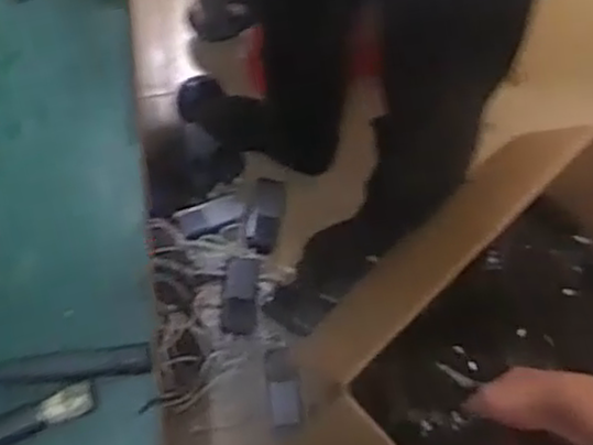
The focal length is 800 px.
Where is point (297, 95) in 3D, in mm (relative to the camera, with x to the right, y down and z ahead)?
(1, -230, 1447)

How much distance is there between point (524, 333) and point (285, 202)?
471 mm

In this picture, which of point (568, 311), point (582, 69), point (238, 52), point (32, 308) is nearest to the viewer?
point (32, 308)

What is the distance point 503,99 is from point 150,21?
2.424 ft

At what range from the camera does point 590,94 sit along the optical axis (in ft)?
5.419

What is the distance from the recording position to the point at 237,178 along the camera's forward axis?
1.514 meters

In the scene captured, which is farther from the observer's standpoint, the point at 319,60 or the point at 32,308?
the point at 319,60

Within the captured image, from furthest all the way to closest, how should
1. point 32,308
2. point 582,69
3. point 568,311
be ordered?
point 582,69 → point 568,311 → point 32,308

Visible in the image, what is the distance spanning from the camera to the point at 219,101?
148.4cm

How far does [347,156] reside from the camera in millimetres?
1457

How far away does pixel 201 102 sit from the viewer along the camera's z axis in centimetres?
148.5

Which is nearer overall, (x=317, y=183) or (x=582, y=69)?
(x=317, y=183)

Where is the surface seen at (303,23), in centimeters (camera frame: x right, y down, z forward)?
(1.1, -34.7, 139.2)

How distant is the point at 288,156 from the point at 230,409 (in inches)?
18.35

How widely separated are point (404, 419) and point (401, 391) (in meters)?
0.042

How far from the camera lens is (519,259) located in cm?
136.0

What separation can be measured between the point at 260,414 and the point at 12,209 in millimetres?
802

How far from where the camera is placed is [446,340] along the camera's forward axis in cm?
132.7

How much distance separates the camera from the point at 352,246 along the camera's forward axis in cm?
148.5

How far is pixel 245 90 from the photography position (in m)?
1.478

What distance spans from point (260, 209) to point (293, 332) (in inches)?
9.38

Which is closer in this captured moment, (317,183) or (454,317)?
(454,317)

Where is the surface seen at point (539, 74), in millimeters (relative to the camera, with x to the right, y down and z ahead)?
(477, -295, 1638)
